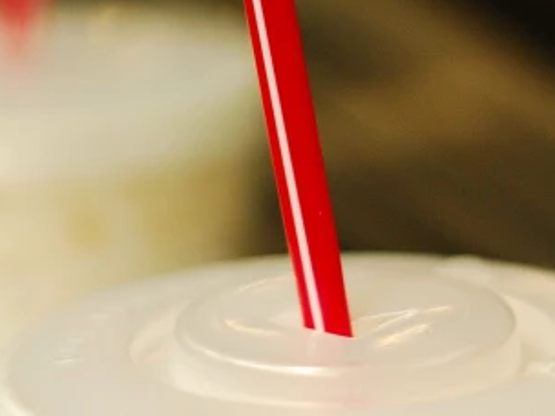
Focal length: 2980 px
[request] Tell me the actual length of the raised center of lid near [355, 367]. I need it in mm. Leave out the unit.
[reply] 42
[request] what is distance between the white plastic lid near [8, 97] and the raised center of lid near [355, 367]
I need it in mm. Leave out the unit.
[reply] 202
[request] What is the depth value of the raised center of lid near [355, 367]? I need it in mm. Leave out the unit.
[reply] 355
